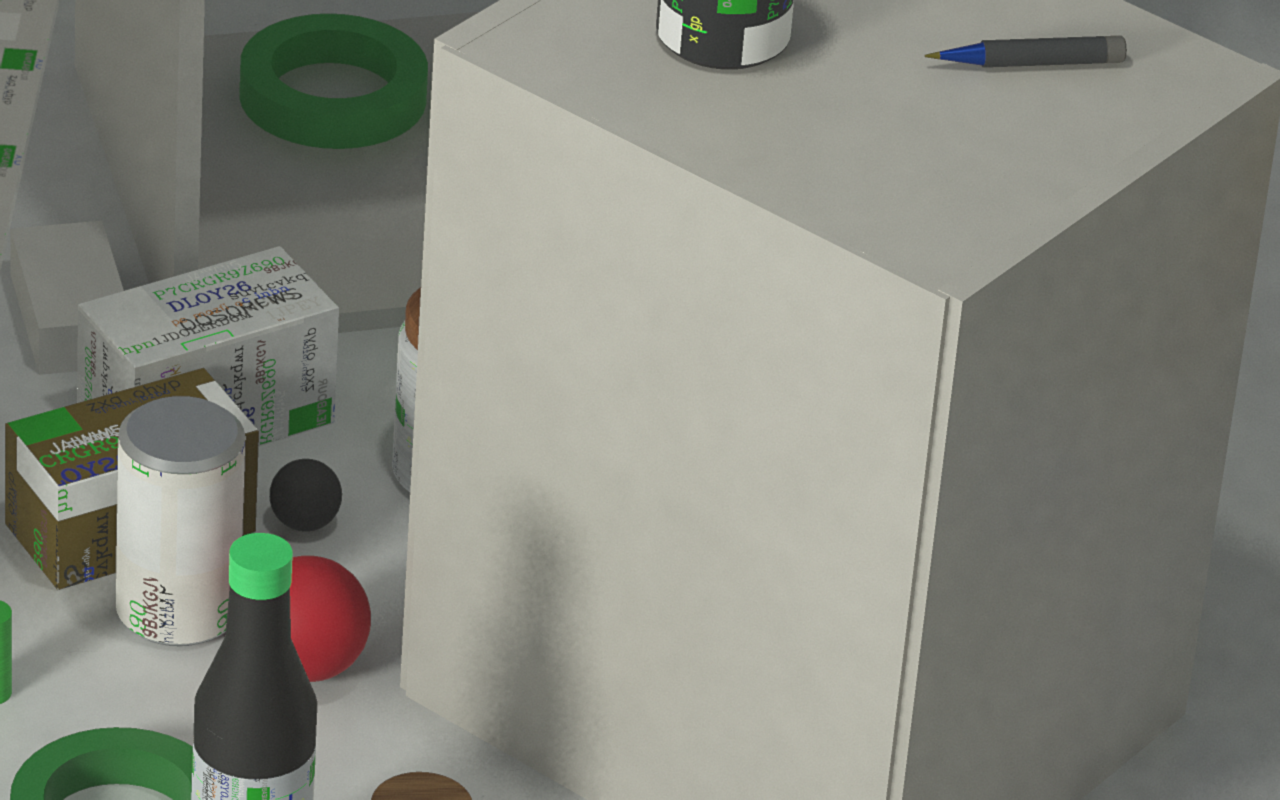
Under 2.1 meters from the camera, the ball near (305, 494)? True or false?
False.

How far does the marker near (1038, 51) lie from the point of view of this shot, in m? Digits only.
2.77

how far away is the bottle near (256, 689) from the camera in this shot
In m, please. Digits only.
2.73

Let me know the depth of the spot at pixel (209, 121). In m, please. Digits only.
3.40

Where along the depth axis is the spot at pixel (770, 661), counting from the camera, in m? Digits only.
2.79

Straight-line distance, the bottle near (256, 689) to the ball near (305, 494), in m? Digits only.
0.36

Does the spot at pixel (507, 635) sit beyond the 1.4 meters mark from the camera? True or false?
True.

When you look at this photo, can you tell me which of the two, the spot at pixel (1185, 652) or the spot at pixel (317, 66), is positioned farther away from the camera that took it?
spot at pixel (317, 66)

